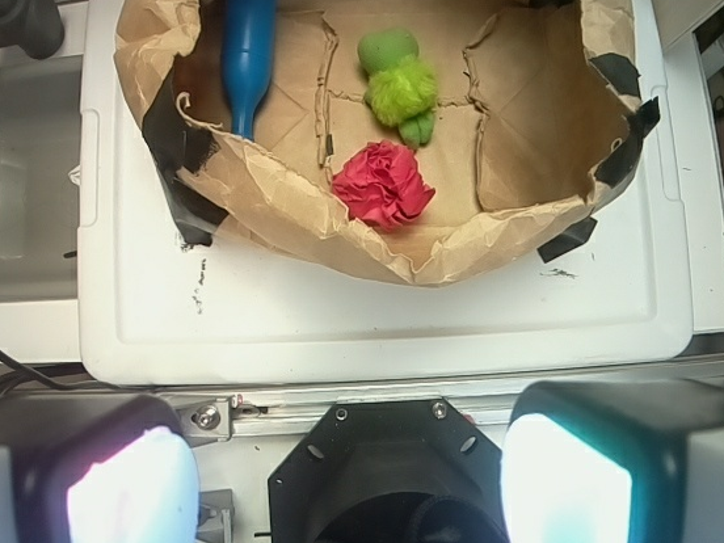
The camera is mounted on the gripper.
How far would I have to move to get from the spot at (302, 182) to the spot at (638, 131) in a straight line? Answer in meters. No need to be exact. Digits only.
0.13
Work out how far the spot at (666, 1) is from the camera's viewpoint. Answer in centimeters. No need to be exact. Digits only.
29
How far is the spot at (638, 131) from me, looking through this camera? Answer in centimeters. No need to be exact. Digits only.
17
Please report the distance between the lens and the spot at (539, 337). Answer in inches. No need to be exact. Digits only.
11
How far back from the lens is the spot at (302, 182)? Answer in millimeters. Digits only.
164
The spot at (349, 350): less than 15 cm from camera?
no
